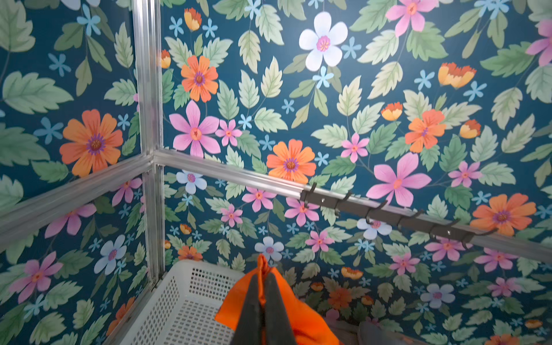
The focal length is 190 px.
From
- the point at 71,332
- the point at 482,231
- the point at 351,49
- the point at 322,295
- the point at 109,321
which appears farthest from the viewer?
the point at 322,295

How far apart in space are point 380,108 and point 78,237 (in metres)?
0.648

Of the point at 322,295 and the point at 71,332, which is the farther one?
the point at 322,295

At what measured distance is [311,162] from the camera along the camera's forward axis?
467mm

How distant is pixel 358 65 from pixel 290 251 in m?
0.476

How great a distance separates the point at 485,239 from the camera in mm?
437

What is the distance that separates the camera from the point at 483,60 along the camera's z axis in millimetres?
340

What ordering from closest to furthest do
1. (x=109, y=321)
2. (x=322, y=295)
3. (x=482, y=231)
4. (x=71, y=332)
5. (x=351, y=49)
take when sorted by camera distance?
(x=351, y=49)
(x=71, y=332)
(x=482, y=231)
(x=109, y=321)
(x=322, y=295)

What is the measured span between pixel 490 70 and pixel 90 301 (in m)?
0.914

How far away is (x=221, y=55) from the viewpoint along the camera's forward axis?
0.405 meters

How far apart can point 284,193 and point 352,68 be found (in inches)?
11.34

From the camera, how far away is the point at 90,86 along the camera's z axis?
0.332 m

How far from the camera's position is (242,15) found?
14.69 inches

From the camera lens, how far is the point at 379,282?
0.574 m

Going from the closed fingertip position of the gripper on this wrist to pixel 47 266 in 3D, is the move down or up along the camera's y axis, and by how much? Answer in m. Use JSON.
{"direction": "down", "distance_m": 0.097}

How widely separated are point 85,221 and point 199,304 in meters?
0.372

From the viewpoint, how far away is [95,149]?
14.36 inches

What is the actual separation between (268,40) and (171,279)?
1.992 feet

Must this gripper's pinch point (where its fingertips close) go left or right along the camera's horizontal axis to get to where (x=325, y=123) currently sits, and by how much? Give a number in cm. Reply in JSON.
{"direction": "right", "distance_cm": 13.1}

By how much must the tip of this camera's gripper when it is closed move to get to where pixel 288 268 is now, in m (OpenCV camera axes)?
(0.073, 0.224, 0.509)

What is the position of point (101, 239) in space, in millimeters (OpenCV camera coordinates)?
(-364, 135, 429)

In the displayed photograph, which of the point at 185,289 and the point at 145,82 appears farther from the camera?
the point at 185,289

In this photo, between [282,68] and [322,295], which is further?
[322,295]

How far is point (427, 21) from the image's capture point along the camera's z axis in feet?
1.092

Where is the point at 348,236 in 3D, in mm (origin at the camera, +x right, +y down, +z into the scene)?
(230, 162, 534)

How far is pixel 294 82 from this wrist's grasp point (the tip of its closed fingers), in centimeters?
39.0

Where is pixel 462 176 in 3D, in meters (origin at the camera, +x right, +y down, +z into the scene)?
(0.435, 0.005, 0.425)
